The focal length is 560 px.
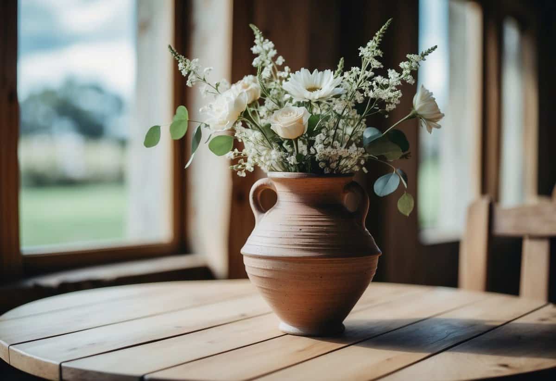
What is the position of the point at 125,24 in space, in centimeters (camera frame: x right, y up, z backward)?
(-65, 71, -241)

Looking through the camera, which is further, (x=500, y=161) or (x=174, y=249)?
(x=500, y=161)

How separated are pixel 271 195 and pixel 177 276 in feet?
1.51

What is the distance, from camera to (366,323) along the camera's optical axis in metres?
1.11

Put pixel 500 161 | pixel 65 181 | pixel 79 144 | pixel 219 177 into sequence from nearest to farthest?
1. pixel 219 177
2. pixel 500 161
3. pixel 79 144
4. pixel 65 181

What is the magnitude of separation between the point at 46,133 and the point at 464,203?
3.05 metres

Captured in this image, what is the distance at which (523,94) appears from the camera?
13.4 feet

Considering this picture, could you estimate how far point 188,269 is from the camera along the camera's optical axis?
205 cm

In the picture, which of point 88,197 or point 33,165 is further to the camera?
point 88,197

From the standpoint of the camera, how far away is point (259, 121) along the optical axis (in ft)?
3.44

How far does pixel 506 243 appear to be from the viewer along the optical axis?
375cm

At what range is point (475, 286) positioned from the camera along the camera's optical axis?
1.65 meters

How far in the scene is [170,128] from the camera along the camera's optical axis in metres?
1.05

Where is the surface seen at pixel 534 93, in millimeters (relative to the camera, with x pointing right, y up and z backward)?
(1862, 702, -4086)

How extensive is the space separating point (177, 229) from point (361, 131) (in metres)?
1.33

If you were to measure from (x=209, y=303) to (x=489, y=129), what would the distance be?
2.91 meters

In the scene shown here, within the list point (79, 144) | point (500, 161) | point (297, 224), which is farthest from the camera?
point (79, 144)

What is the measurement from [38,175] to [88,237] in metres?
1.44

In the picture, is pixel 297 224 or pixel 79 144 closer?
pixel 297 224

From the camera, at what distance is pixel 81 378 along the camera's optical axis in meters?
0.79

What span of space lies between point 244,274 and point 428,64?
6.10ft

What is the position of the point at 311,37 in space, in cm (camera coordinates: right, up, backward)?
(13, 60, -222)

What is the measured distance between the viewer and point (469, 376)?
0.79 metres
